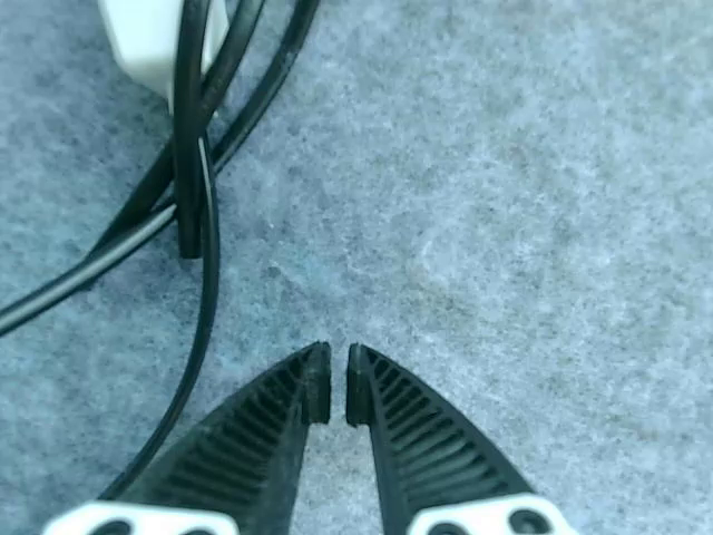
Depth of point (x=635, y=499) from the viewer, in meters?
0.142 meters.

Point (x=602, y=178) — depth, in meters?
0.140 meters.

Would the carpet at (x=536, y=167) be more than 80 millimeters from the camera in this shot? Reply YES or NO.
YES.

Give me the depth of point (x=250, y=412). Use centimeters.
9.9 centimeters.

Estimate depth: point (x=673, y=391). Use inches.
5.7 inches.

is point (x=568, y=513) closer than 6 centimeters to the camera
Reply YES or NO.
NO.

